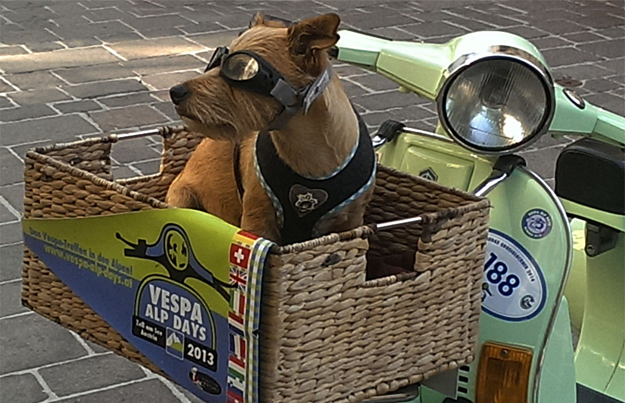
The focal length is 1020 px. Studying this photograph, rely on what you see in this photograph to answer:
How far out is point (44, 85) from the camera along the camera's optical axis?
5.20 meters

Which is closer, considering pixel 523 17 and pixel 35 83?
pixel 35 83

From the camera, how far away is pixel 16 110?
4840 mm

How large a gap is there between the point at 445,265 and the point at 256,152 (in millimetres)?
416

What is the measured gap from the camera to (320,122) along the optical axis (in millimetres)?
1678

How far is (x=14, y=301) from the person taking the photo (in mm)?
3316

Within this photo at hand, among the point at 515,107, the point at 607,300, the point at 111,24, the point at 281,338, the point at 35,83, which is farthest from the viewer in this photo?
the point at 111,24

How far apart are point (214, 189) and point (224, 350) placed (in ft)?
1.95

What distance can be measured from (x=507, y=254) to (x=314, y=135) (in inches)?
18.3

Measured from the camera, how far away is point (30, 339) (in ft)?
10.3

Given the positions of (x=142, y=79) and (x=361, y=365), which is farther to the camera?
(x=142, y=79)

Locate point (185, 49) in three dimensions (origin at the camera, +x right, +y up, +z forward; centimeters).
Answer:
(-73, 88, 586)

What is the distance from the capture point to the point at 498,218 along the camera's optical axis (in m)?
1.92

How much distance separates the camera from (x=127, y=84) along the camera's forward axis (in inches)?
207

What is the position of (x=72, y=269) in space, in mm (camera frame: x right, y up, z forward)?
(-394, -112, 1676)

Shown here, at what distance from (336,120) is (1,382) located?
5.38 ft

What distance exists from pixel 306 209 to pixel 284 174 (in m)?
0.08

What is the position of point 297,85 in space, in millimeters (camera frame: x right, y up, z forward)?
(-23, 176, 1549)

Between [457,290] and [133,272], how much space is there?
0.52m

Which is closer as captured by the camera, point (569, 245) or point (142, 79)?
point (569, 245)

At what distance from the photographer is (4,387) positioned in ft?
9.43

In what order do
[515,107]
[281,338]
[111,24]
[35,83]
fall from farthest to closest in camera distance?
[111,24] > [35,83] > [515,107] > [281,338]

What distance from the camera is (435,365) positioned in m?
1.65
